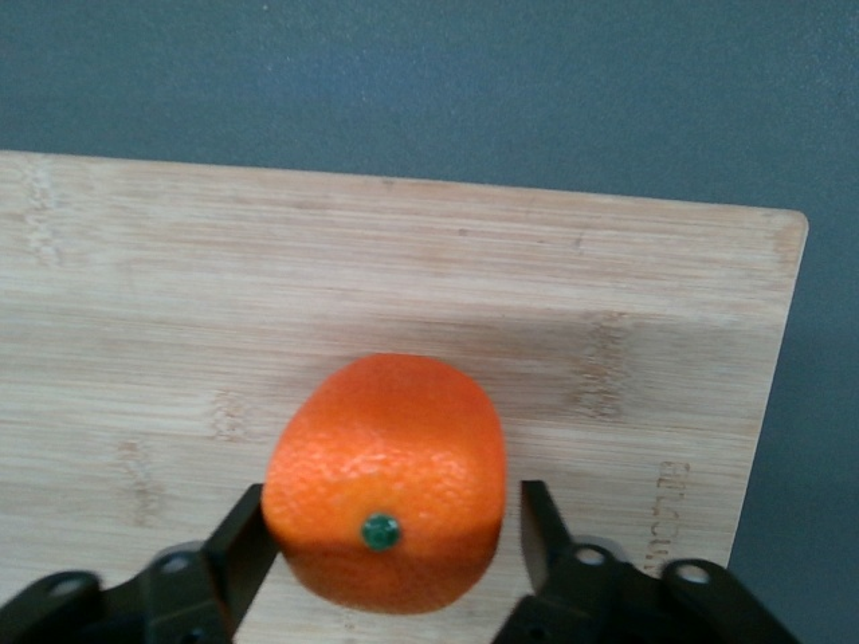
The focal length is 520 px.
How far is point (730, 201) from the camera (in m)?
0.167
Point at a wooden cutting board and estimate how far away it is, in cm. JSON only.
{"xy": [403, 270], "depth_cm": 16.4}
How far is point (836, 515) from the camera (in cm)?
19.1
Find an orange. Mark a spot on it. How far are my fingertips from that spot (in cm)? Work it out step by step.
Where the fingertips would meet: at (401, 524), depth ≈ 16.4 cm
Orange: at (389, 456), depth ≈ 12.0 cm
Ahead = object depth - fingertip depth = 12.0 - 16.4 = -4.4 cm
Right of the fingertips ≈ 0.0 cm
Down from the fingertips ≈ -3.3 cm
Total distance = √(ahead² + right² + down²) = √((-4.4)² + 0.0² + (-3.3)²) = 5.5 cm
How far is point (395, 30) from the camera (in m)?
0.159
